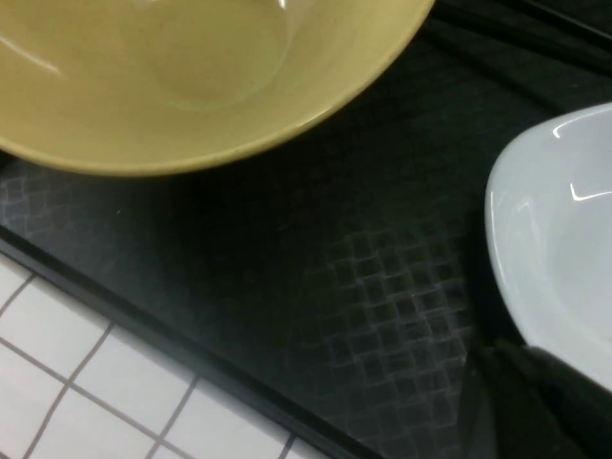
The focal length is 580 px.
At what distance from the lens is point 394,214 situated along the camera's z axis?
0.262 metres

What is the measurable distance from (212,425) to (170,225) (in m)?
0.094

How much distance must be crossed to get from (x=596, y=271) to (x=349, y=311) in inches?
3.90

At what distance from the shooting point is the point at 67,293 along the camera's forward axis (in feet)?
0.879

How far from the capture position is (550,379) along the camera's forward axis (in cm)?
9.6

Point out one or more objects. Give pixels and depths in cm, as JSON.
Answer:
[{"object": "mustard-yellow bowl", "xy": [128, 75], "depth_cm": 29.2}, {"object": "black chopsticks", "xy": [546, 43], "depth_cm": 27.9}, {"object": "black tray", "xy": [257, 268], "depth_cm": 26.1}, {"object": "small white dish", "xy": [611, 254], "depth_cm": 23.7}]

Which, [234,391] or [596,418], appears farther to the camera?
[234,391]

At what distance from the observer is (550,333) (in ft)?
0.705

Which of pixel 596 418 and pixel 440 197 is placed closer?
pixel 596 418

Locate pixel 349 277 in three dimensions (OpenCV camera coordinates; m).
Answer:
(0.019, 0.021, 0.253)

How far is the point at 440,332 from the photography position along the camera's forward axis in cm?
23.9

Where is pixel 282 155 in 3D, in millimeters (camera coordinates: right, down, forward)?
(-12, -36, 282)

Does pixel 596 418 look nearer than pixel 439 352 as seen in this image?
Yes

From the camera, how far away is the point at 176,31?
0.313 metres

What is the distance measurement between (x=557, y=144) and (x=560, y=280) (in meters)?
0.054

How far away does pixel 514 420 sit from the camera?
0.286ft

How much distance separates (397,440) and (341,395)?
0.027 m

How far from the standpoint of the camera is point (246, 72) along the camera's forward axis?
0.297m
